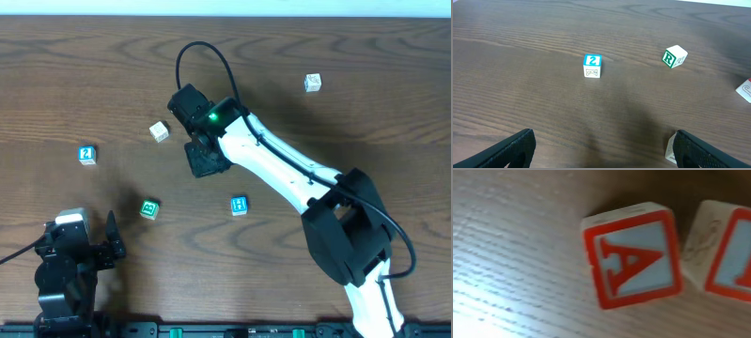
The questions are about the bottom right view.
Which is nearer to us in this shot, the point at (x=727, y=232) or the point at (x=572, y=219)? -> The point at (x=727, y=232).
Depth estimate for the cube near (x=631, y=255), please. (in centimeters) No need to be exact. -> 11 cm.
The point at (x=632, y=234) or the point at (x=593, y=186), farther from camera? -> The point at (x=593, y=186).
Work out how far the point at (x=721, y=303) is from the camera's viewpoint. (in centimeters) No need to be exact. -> 15 cm.
